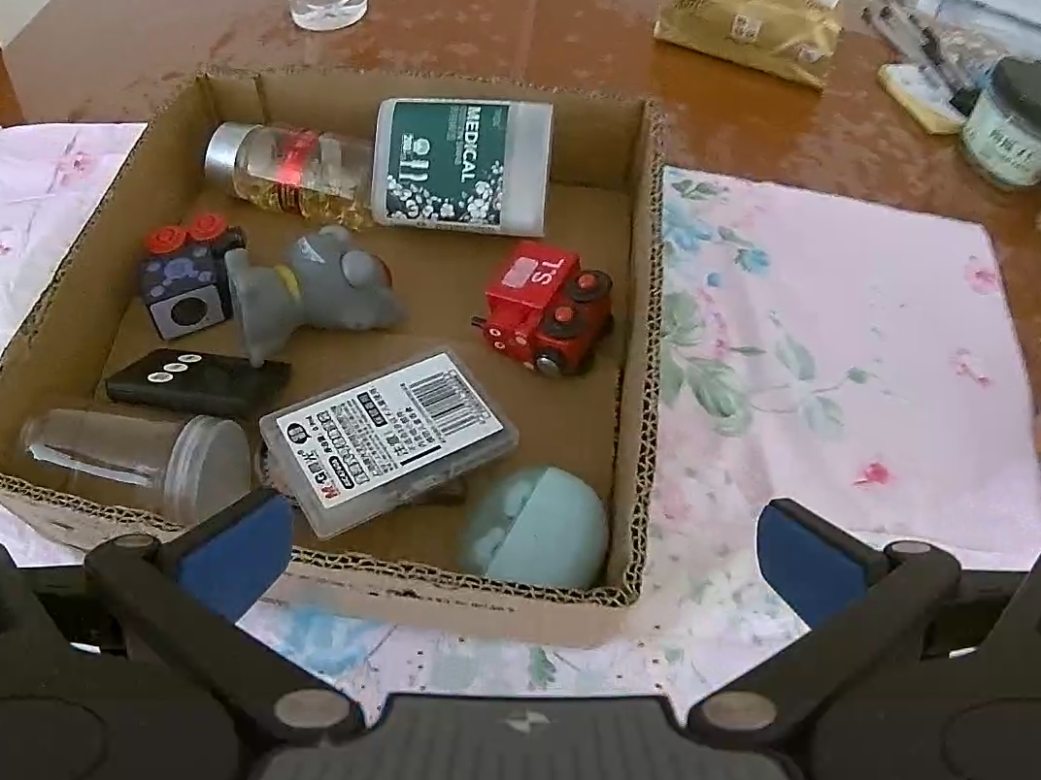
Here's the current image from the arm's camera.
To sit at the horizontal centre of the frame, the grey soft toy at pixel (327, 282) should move right.
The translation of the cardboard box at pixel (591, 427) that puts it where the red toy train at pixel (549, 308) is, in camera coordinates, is 0.7 inches to the left, 1.9 inches up and 0.0 inches forward.
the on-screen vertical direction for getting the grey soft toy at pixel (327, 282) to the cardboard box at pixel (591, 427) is down
